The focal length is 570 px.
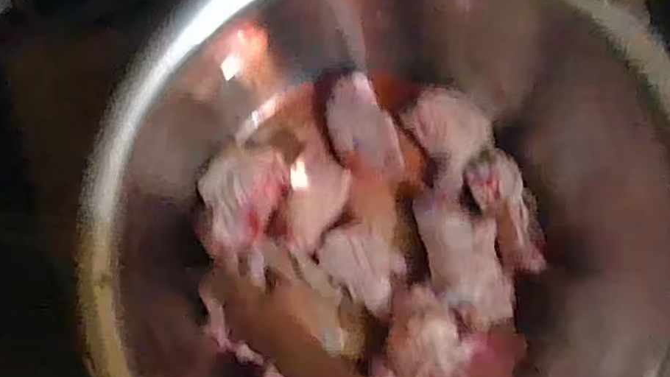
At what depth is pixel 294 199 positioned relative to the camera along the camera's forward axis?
0.642m

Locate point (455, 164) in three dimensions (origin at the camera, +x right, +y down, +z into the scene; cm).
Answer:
(13.8, -2.8, 67.4)

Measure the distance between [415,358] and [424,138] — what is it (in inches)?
9.75

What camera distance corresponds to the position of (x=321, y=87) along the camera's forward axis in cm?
67.5

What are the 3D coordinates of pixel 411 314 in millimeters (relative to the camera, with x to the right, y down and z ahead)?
(82, 136, 628)

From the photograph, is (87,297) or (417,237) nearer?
(87,297)

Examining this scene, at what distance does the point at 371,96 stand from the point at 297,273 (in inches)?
9.02

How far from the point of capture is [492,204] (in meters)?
0.673

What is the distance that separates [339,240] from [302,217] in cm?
5.2

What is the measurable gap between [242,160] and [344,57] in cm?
16.9

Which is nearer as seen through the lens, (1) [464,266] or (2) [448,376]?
(2) [448,376]

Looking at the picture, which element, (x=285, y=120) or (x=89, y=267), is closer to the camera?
(x=89, y=267)

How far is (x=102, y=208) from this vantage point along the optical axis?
0.463 metres

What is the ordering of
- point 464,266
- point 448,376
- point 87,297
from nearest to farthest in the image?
point 87,297
point 448,376
point 464,266

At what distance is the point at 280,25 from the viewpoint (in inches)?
26.32

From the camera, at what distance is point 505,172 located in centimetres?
67.1

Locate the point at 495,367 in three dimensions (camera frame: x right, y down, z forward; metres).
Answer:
(0.175, 0.196, 0.640)

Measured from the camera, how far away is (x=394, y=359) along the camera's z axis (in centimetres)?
64.4

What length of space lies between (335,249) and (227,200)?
0.447 feet

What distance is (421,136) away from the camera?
2.217 feet

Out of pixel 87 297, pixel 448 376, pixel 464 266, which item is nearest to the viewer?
pixel 87 297

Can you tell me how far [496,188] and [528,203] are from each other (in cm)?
6.1

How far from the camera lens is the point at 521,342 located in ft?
2.211
